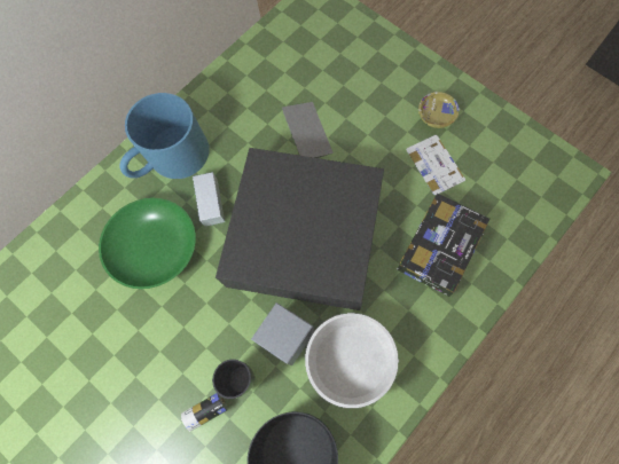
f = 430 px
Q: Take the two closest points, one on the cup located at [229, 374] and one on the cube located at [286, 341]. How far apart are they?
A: Around 0.027m
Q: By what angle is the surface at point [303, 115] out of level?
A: Around 11 degrees
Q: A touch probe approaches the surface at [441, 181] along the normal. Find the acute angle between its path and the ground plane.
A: Around 90 degrees
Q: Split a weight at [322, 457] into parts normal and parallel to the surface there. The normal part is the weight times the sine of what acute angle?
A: Around 90 degrees
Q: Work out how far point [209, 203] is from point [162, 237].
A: Around 0.084m
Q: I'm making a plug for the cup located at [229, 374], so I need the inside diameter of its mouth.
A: Around 0.041m
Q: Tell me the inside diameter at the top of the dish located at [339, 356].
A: Around 0.106m
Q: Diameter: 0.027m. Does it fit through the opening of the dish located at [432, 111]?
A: Yes
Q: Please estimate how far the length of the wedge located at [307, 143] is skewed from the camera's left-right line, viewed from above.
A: Around 71 degrees
